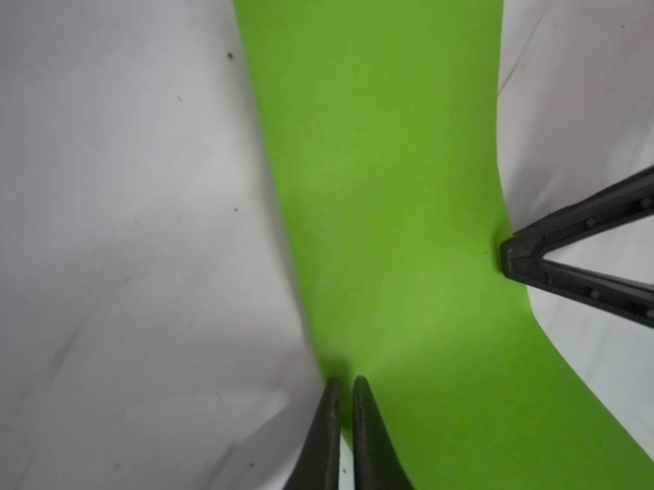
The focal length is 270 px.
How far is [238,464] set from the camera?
3.55 inches

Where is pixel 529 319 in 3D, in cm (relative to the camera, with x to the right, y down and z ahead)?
(9.6, 3.3, 12.3)

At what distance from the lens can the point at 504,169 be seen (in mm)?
116

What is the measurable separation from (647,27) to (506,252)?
16.7 cm

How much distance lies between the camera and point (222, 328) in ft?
0.279

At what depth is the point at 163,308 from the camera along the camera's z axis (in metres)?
0.079

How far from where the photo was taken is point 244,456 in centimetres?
9.1

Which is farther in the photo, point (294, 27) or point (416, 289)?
point (416, 289)

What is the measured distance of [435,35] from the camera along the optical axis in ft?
0.304

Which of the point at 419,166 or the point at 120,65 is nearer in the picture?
the point at 120,65

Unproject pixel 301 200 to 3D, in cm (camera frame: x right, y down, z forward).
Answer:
(-0.8, -1.3, 8.6)

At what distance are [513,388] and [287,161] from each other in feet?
0.406

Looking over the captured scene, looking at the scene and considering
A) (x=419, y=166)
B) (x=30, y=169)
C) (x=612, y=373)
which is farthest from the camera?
(x=612, y=373)

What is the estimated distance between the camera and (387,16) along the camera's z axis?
8.5cm

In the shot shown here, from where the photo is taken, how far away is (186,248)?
7.9cm

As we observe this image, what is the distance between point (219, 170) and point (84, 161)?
0.030 metres

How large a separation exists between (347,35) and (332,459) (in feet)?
0.353

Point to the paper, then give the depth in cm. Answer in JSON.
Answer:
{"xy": [383, 212], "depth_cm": 9.5}
